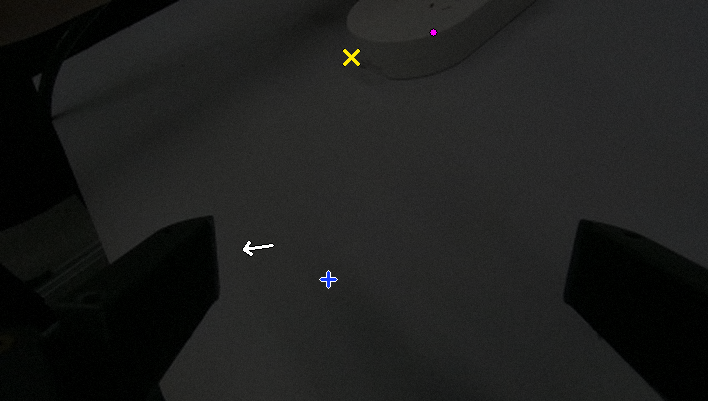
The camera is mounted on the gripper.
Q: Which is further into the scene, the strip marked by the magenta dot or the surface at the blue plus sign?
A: the strip marked by the magenta dot
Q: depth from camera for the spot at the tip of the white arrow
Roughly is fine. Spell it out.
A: twenty-one centimetres
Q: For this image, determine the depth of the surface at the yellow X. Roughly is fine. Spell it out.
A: thirty centimetres
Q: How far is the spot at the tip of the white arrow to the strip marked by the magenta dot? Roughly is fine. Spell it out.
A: eighteen centimetres
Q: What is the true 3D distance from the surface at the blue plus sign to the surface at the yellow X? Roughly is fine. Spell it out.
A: twenty centimetres
